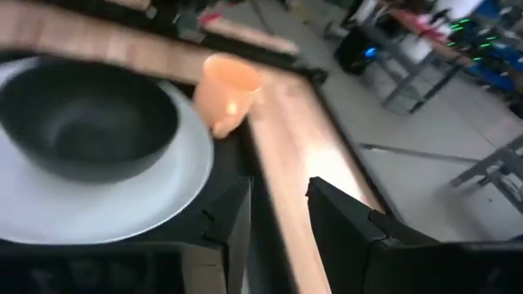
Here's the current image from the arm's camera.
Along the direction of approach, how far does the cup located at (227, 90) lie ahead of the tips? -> Something like 0.262 meters.
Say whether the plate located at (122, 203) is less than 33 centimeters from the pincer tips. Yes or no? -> yes
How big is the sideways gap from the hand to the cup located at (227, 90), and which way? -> 0.051 meters to the left, roughly.
